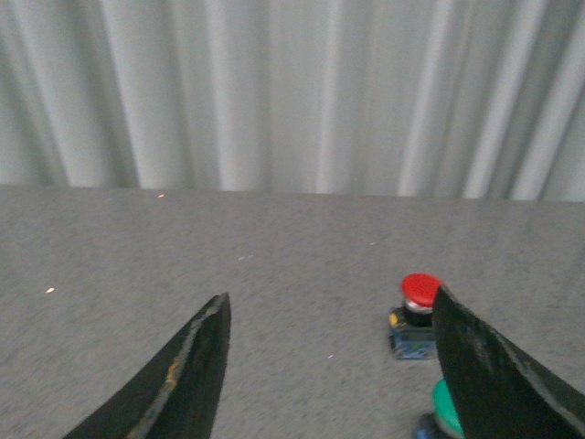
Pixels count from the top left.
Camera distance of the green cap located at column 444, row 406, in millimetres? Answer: Estimated at 205 millimetres.
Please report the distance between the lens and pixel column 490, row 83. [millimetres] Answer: Close to 526 millimetres.
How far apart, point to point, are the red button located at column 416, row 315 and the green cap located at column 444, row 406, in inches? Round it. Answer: I'd say 4 inches.
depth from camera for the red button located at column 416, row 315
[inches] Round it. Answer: Approximately 12 inches.
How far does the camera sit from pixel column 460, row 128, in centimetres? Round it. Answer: 57 centimetres or so.
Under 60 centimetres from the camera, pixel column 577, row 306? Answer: yes
